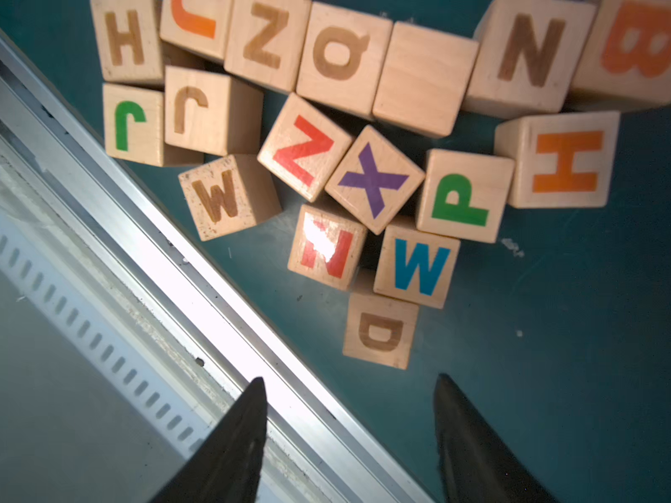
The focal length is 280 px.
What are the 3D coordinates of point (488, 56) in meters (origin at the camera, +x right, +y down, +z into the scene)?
(0.052, -0.062, 0.093)

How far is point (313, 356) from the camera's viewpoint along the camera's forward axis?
0.566 ft

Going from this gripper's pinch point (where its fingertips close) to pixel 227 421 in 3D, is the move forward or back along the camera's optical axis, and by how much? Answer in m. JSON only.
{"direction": "back", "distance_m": 0.018}

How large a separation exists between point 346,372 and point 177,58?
0.169 meters

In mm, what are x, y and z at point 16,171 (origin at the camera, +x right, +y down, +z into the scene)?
(-202, -47, 181)

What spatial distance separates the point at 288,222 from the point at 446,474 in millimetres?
118

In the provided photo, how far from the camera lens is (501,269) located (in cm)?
13.8

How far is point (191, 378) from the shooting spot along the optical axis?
0.190 metres

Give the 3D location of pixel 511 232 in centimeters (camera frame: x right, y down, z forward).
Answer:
(8.4, -0.9, 13.3)

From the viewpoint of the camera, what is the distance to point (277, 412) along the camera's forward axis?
0.188m

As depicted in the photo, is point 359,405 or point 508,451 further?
point 359,405

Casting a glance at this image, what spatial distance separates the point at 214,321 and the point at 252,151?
4.01 inches

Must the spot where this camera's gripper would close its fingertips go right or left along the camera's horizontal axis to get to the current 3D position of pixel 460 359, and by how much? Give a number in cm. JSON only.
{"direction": "right", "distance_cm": 6.1}

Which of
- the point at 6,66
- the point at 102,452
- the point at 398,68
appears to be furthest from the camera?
the point at 102,452

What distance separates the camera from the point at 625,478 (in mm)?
152

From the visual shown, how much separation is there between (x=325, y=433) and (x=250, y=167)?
0.159 meters

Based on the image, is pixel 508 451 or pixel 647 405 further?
pixel 647 405

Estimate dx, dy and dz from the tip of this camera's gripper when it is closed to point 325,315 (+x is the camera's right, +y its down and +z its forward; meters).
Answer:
(-0.013, -0.014, 0.068)

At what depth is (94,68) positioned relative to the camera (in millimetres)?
154

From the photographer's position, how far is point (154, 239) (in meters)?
0.174

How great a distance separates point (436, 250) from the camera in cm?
11.3

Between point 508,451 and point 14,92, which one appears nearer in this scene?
point 508,451

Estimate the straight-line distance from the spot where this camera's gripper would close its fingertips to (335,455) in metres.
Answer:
0.120

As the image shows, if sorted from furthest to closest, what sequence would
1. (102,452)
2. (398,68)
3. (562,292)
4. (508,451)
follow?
(102,452), (562,292), (398,68), (508,451)

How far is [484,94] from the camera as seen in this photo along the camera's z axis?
3.78 inches

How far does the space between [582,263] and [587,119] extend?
67 millimetres
